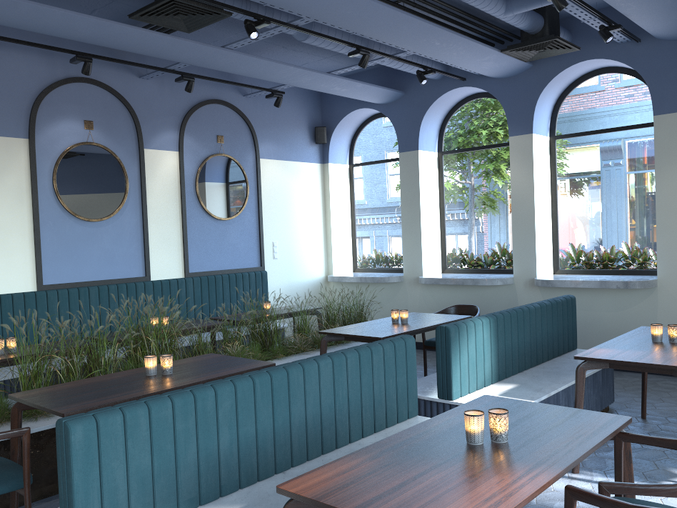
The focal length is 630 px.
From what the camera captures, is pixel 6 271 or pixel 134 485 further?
pixel 6 271

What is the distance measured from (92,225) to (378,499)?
5683 mm

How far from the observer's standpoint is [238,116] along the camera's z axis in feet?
27.5

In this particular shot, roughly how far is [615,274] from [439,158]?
2.79m

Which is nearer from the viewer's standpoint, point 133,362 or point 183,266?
point 133,362

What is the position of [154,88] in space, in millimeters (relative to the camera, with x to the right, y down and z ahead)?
(-2159, -1945, 7412)

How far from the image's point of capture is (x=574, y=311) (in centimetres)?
582

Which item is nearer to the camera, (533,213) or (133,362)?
(133,362)

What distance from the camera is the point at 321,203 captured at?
955 cm

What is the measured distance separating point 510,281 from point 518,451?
17.9 feet

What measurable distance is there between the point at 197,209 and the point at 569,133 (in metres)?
4.60

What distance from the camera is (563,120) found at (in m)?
7.68

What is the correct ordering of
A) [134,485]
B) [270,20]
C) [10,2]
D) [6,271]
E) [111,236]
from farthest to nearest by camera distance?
[111,236], [6,271], [270,20], [10,2], [134,485]

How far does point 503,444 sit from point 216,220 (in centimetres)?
615

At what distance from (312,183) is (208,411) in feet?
22.7

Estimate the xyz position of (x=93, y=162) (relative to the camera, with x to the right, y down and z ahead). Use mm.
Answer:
(-2654, -989, 6814)

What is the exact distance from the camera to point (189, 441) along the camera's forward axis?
2644 millimetres

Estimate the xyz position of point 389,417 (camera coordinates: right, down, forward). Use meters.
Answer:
(0.30, 0.95, 3.69)

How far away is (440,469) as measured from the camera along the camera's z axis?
220cm

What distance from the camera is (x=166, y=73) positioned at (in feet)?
24.7

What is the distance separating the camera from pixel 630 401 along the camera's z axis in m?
5.68

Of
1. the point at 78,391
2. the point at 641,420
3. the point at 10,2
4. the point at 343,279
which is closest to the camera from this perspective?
the point at 78,391

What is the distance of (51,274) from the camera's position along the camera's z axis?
21.2ft
